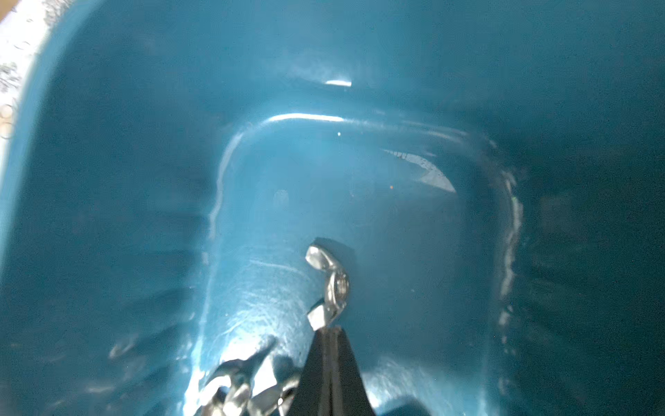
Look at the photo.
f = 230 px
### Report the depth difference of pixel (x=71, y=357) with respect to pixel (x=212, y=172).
-4.0 centimetres

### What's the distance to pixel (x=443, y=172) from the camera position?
10.8 centimetres

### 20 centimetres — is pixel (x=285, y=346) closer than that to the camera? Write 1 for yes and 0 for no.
1

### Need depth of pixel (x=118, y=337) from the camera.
8.1 centimetres

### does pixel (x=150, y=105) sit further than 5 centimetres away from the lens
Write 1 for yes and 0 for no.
1

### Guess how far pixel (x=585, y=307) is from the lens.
7.6 centimetres

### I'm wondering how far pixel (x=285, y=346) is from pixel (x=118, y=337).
6.2 centimetres

